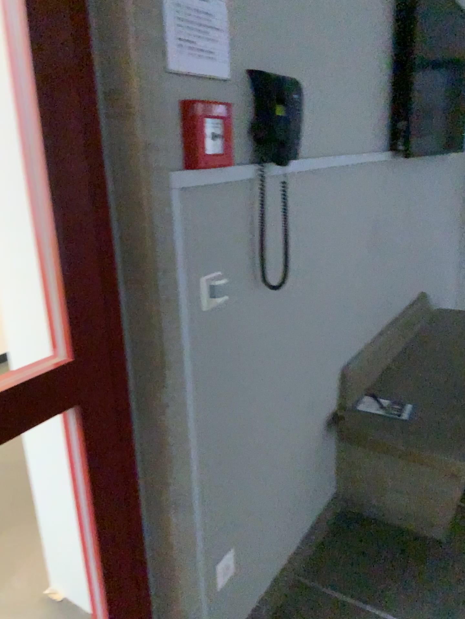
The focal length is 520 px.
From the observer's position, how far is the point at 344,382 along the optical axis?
2154mm

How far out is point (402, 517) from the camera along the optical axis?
201 cm

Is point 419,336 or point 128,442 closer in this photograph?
point 128,442

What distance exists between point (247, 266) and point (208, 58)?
0.53m

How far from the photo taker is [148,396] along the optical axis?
1.09 metres

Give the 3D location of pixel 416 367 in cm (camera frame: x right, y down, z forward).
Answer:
(85, 30, 236)

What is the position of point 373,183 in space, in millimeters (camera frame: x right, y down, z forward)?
(623, -524, 2273)

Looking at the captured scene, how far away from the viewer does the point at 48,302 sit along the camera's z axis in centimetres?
94

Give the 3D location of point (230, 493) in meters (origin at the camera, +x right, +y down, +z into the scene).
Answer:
(0.00, 0.55, 1.48)

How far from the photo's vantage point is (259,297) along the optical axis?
1492 mm

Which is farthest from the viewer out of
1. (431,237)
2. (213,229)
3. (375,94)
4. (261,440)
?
(431,237)

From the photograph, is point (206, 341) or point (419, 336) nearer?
point (206, 341)

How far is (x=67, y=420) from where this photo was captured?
1022mm

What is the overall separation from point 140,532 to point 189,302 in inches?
21.5

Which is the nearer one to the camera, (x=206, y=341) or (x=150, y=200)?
(x=150, y=200)

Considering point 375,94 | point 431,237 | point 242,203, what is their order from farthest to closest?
1. point 431,237
2. point 375,94
3. point 242,203

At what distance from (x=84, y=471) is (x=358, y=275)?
1552 mm

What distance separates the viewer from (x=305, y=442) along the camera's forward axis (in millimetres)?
1921

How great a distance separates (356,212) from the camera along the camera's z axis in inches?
83.9

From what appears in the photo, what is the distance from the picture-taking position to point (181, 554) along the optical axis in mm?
1252

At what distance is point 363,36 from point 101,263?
153 cm

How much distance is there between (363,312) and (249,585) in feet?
4.11

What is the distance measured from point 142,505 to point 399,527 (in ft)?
4.20
